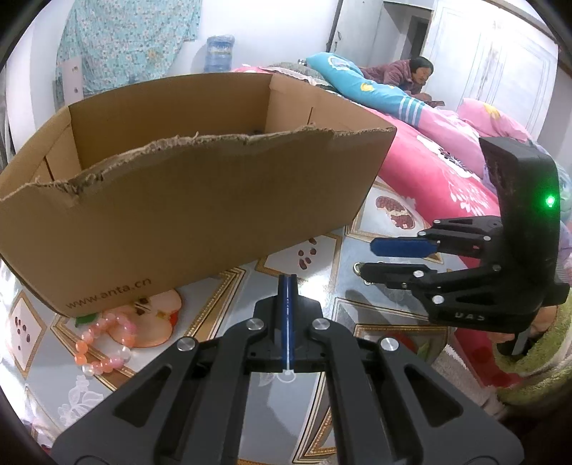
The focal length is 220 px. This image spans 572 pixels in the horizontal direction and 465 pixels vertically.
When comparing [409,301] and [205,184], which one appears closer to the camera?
[205,184]

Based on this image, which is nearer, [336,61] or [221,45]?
[336,61]

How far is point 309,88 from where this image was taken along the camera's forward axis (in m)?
0.216

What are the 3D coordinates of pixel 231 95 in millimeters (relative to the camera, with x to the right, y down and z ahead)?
(-75, -181, 253)

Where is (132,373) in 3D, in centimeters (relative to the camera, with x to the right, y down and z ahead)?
(-9.8, 9.2, 9.0)

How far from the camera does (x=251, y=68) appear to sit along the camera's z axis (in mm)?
722

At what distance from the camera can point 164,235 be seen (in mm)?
103

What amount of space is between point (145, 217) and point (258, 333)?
0.239 feet

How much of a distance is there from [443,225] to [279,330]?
0.169 metres

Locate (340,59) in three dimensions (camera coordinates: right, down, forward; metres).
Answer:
(0.216, -0.690, 0.686)

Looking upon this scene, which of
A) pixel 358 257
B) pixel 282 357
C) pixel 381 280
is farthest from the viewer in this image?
pixel 358 257

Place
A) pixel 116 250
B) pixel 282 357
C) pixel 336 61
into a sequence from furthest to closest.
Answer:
1. pixel 336 61
2. pixel 116 250
3. pixel 282 357

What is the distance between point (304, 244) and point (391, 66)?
1732 millimetres

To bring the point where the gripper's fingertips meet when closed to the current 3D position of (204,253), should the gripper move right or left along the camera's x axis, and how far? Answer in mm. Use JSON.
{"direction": "left", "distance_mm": 52}

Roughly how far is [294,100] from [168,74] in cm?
193.4

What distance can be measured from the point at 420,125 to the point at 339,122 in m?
0.547

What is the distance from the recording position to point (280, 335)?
75 mm

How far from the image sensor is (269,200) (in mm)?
129

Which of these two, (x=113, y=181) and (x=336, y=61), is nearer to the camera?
(x=113, y=181)

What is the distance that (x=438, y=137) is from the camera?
512mm

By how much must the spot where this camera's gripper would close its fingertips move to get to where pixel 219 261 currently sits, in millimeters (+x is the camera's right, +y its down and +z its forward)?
(-47, -12, 16)

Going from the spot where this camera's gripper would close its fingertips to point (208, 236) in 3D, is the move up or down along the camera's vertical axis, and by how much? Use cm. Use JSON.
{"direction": "up", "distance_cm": 3.0}

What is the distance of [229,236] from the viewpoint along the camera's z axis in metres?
0.134

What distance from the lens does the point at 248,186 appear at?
11.2 centimetres

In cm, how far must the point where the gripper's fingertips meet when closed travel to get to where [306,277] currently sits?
4.4

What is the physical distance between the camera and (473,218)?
0.478 feet

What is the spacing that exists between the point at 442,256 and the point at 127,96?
0.426 m
